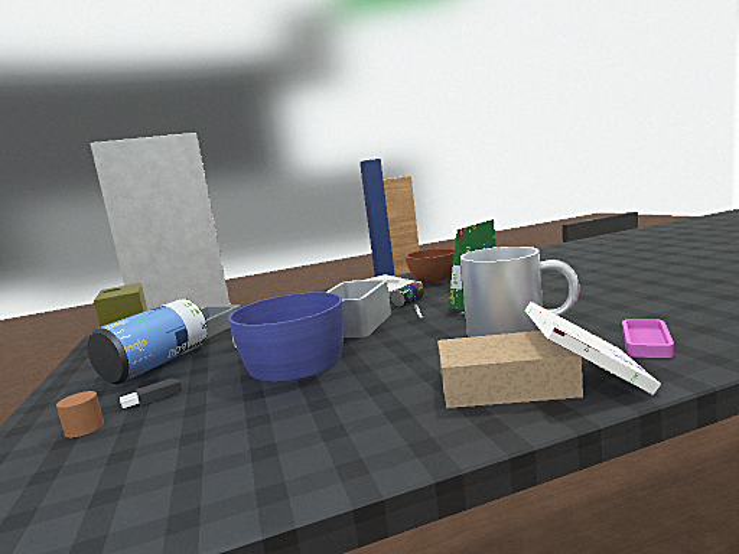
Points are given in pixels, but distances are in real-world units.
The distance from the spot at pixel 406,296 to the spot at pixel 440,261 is 0.134m.
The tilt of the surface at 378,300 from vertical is 0 degrees.
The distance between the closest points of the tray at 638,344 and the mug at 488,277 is 0.047m.
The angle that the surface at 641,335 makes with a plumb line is 86 degrees.
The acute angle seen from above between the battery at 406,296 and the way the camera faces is 40 degrees.
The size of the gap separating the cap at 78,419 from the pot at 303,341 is 0.131m.
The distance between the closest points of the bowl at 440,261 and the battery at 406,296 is 0.074m.
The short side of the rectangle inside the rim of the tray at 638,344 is 0.030m.
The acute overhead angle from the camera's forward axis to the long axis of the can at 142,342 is 29 degrees.
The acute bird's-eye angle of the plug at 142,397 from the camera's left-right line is 34 degrees.
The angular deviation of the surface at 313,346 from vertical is 9 degrees.
